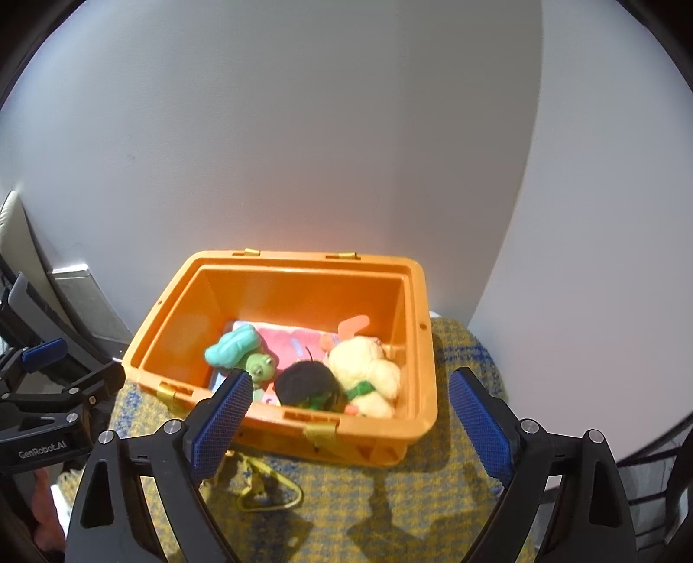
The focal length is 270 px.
Question: Estimate the distance between the camera and the point at (517, 441).
Answer: about 60 millimetres

Question: The point at (331, 404) is how far from the camera?
Answer: about 235 millimetres

Question: distance camera the cream plush animal at pixel (368, 368)
Answer: about 257 millimetres

Question: Which one is closer to the lens, the point at (368, 250) or the point at (523, 120), in this image?
Answer: the point at (523, 120)

Question: Please report the distance between the lens and the black-wrapped green ball at pixel (310, 383).
Answer: about 232 millimetres

Question: distance from camera to the point at (156, 357)?
Answer: about 221 millimetres

Question: Which is at a greater distance from the camera, the point at (499, 270) or the point at (527, 257)?
Answer: the point at (499, 270)

